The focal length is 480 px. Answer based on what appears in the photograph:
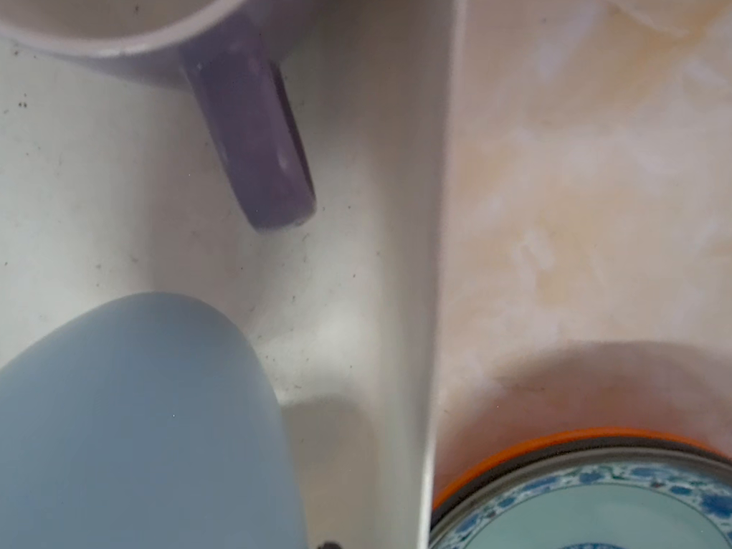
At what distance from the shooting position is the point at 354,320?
0.583 feet

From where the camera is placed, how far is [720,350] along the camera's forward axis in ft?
0.626

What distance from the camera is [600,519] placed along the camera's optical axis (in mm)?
187

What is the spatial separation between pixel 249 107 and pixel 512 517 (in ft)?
0.545

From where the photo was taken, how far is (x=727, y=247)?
7.15 inches

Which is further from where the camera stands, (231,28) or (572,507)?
(572,507)

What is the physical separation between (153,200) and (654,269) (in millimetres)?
176

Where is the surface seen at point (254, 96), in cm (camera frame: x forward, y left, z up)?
(8.8, 2.1, 3.1)

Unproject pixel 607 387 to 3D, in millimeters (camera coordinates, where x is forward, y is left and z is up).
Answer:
(193, -87, -40)

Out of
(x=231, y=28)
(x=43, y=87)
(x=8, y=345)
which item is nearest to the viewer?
(x=231, y=28)

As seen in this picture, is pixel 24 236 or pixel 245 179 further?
pixel 24 236

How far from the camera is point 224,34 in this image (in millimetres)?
78

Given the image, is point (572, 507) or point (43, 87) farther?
point (572, 507)

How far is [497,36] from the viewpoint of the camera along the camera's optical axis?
0.530 ft

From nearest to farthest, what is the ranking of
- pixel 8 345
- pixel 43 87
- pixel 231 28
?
pixel 231 28
pixel 43 87
pixel 8 345

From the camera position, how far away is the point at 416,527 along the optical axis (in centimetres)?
11.4

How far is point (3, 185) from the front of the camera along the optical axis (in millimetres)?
158

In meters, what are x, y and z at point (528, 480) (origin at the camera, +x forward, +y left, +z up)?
(0.171, -0.053, -0.066)

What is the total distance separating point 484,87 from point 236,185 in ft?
0.330

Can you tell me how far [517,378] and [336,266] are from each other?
0.080 metres

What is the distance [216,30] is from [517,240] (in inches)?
5.05

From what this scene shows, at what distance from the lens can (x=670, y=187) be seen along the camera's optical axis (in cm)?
17.6

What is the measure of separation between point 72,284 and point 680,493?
22.9 cm
